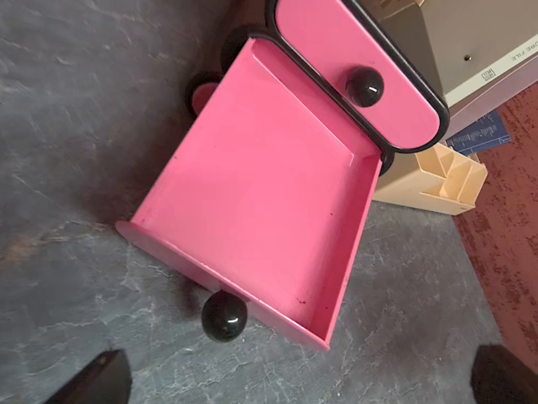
- Give me the width of the round black knob at x=225, y=313, please. Give it in mm. Roughly is fine.
- 30 mm
- Depth estimate for the round black knob at x=225, y=313, please. Give it in mm. Roughly is fine.
- 238 mm
